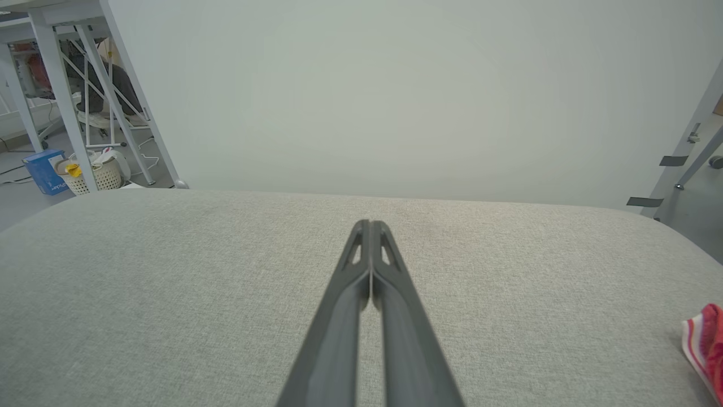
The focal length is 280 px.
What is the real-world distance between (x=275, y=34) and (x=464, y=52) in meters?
0.332

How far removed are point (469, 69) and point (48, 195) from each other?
1809 millimetres

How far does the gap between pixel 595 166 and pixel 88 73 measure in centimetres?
256.9

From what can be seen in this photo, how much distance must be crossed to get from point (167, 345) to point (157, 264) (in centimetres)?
11.5

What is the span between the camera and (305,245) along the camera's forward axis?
317 mm

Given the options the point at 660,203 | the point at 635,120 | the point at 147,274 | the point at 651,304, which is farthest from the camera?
the point at 660,203

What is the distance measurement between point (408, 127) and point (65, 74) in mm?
1118

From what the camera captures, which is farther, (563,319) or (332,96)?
(332,96)

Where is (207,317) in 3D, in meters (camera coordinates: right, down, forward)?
(-0.134, 0.100, 0.241)

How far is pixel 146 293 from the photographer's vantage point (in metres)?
0.268

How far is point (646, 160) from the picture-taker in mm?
453

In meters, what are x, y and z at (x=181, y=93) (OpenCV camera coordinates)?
(-0.402, -0.248, 0.617)

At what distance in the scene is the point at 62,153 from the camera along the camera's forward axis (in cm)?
124.0

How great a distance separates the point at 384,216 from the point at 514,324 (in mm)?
187

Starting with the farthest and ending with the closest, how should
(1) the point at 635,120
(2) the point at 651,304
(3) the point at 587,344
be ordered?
(1) the point at 635,120
(2) the point at 651,304
(3) the point at 587,344

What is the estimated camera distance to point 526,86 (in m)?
0.444

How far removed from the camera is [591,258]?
29.5 cm

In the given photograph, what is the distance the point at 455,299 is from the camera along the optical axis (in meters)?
0.249

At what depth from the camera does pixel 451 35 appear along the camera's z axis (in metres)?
0.434

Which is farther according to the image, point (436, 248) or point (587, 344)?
point (436, 248)

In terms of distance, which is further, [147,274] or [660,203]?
[660,203]

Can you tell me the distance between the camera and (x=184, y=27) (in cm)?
53.4

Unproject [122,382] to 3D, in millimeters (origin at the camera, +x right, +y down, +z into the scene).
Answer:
(-178, 134, 199)
